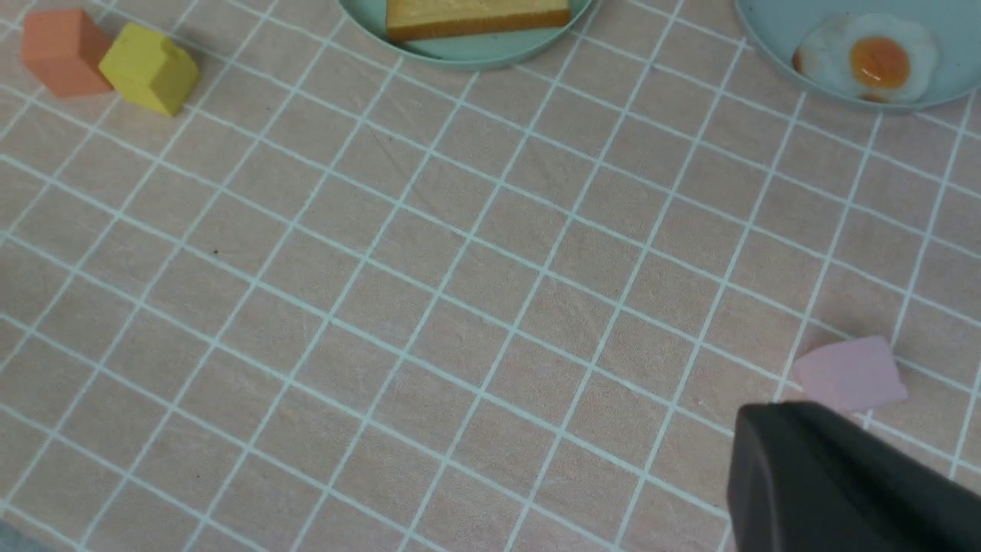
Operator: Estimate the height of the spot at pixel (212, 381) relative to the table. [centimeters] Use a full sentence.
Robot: The spot at pixel (212, 381) is 0.0 cm above the table.
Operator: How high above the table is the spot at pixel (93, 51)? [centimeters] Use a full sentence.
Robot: The spot at pixel (93, 51) is 2.7 cm above the table.
